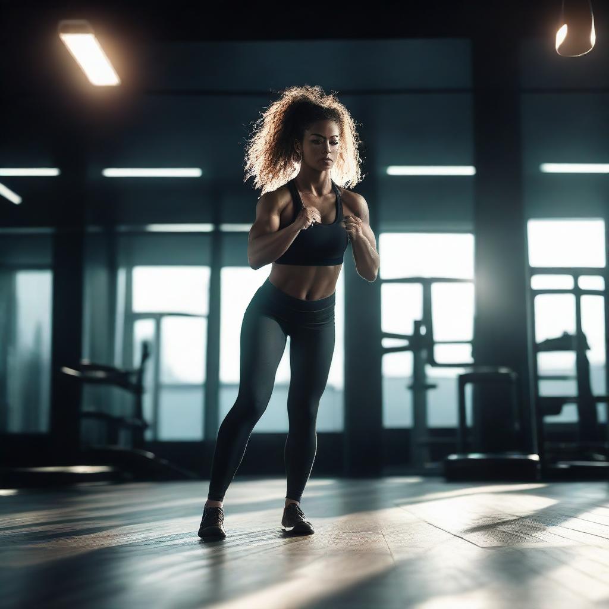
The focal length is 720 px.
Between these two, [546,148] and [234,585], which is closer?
[234,585]

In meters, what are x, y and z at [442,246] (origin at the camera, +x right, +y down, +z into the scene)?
(1.59, -0.67, 8.32)

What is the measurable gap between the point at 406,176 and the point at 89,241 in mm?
3812

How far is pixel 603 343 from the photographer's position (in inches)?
295

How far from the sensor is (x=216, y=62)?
5.42 metres

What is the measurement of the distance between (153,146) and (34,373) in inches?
119

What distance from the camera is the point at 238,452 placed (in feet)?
6.30

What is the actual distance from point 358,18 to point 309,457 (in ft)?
12.4

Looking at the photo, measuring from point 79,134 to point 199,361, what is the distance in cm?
270

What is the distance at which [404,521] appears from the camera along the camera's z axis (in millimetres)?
2209

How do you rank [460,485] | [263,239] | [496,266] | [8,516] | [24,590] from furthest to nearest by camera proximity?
1. [496,266]
2. [460,485]
3. [8,516]
4. [263,239]
5. [24,590]

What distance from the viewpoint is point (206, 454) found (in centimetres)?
747

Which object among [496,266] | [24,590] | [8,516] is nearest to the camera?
[24,590]

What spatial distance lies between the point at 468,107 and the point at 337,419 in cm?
358

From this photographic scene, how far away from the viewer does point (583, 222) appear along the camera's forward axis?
8531 millimetres

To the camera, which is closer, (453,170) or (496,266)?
(496,266)

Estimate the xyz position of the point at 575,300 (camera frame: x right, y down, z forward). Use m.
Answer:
(2.14, -0.04, 5.67)

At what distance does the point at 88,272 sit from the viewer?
831 cm

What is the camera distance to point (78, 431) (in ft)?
23.2

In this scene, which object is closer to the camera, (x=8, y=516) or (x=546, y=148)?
(x=8, y=516)

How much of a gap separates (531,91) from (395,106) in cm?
112

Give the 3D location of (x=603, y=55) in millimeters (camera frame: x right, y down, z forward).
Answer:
(2194, -1828, 5273)

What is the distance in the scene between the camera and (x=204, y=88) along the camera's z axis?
5926 millimetres
